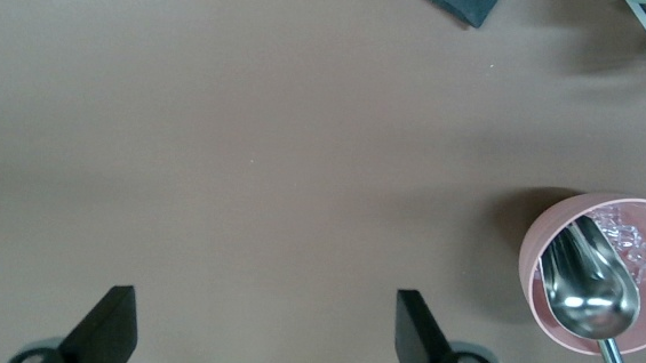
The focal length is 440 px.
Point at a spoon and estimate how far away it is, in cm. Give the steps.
Pixel: (591, 291)
Edge pixels: (577, 335), (638, 294)
Size in pixels = √((638 − 577)² + (335 − 294)²) = 73 px
Actual size ≈ 8.2 cm
Depth = focal length × actual size ÷ size in pixels = 440 × 8.2 ÷ 73 = 49.4 cm
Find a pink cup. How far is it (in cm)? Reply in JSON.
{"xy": [643, 214], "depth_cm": 52.4}
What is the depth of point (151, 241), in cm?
58.2
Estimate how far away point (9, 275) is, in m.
0.597
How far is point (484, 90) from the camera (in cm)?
53.2
